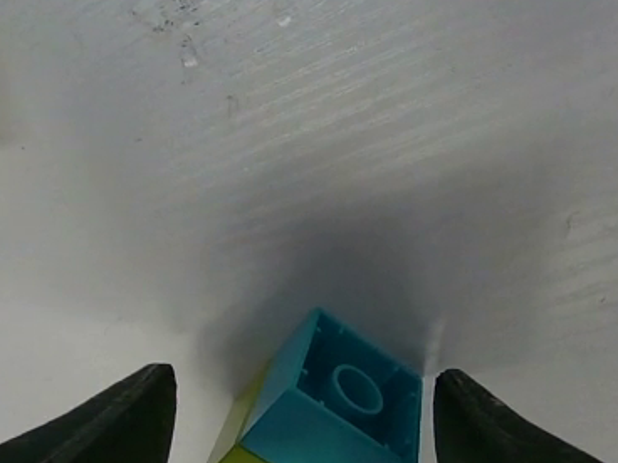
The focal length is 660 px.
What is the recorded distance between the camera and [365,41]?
125 millimetres

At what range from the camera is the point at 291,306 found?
0.15m

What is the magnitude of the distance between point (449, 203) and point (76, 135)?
0.261 feet

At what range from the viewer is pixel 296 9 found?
0.12 meters

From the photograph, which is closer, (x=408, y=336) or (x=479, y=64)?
(x=479, y=64)

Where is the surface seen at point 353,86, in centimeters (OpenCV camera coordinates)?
(0.9, -2.7, 12.9)

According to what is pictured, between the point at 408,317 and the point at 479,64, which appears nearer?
the point at 479,64

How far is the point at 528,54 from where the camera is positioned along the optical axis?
12.1 cm

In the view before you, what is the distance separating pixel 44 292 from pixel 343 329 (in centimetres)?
7.4

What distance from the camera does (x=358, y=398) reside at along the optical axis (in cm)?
13.5

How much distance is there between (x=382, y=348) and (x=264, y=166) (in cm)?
4.9

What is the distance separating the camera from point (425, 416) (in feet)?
0.51

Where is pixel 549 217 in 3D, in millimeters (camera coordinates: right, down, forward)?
(48, -3, 131)

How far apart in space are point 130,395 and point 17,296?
0.06m

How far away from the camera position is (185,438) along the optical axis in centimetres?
17.1

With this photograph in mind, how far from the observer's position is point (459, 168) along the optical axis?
131 millimetres

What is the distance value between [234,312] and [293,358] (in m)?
0.02

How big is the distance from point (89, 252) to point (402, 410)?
8.0 cm

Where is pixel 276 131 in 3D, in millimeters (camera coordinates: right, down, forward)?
(-6, -20, 135)

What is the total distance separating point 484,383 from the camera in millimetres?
148
